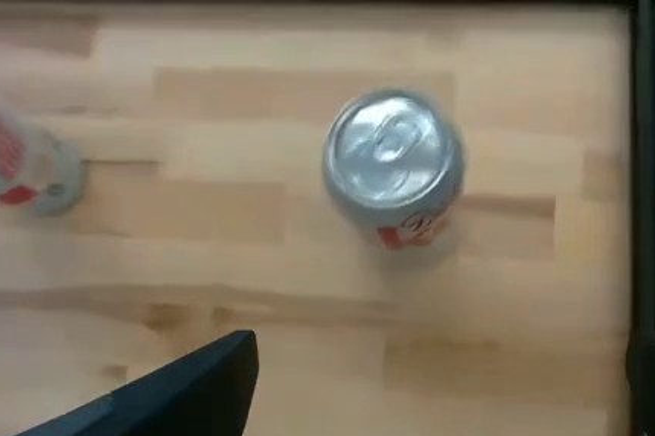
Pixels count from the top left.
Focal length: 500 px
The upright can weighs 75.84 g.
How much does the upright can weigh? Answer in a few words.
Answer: 75.84 g
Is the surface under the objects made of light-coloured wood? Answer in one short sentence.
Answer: Yes, the surface is light-coloured wood.
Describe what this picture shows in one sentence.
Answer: A silver can with red markings stands on a light wooden surface, with a whitish and red object partly in view on the left and a dark gripper part at the lower left.
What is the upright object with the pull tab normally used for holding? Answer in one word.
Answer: Drinks
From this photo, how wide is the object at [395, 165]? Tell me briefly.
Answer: 2.4 in
